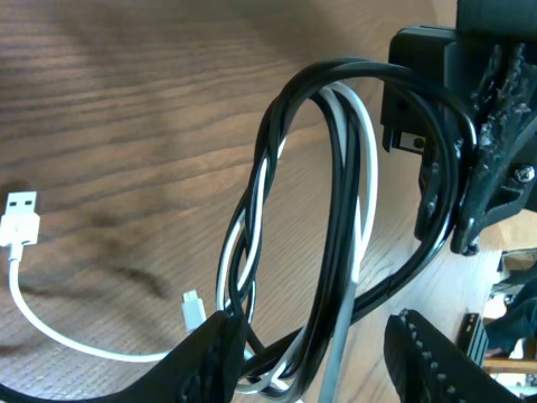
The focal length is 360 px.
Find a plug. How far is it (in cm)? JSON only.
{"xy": [18, 231], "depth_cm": 17.6}
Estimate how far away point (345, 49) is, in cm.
46.0
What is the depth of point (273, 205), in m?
0.316
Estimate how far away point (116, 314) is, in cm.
20.5
